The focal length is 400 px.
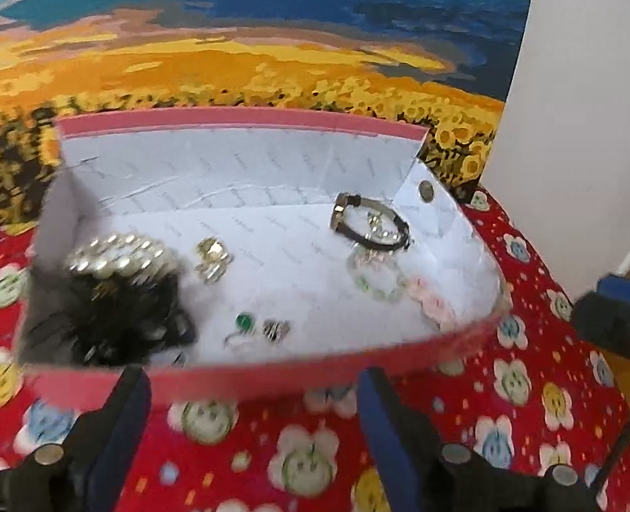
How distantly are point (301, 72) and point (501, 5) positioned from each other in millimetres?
194

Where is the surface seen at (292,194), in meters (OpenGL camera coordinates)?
(-0.018, 0.050, -0.321)

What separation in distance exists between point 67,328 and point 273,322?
120 millimetres

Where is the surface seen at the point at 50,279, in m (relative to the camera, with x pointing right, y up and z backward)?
(-0.137, -0.011, -0.174)

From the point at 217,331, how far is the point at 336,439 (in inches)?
3.63

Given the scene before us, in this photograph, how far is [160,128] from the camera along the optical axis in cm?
23.8

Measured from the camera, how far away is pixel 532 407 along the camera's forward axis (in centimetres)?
23.5

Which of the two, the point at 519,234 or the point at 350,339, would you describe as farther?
the point at 519,234

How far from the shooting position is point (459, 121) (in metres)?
0.331

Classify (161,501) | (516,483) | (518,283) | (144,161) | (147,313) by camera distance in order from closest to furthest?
(516,483), (161,501), (147,313), (144,161), (518,283)

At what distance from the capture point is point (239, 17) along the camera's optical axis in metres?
0.223

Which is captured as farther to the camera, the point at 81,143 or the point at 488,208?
the point at 488,208

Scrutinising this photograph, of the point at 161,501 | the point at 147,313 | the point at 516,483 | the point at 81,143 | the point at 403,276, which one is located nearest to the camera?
the point at 516,483

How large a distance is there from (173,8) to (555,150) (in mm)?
497

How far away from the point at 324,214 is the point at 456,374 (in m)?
0.163

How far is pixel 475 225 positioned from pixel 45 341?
1.202ft

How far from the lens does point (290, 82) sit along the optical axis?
0.265 meters

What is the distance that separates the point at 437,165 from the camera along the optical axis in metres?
0.357

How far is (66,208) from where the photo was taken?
23.4 centimetres

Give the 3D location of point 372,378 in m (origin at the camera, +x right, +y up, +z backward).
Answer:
(0.016, -0.033, -0.106)

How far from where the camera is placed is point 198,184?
28.6cm

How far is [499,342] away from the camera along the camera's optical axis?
0.270m

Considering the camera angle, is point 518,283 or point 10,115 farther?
point 518,283
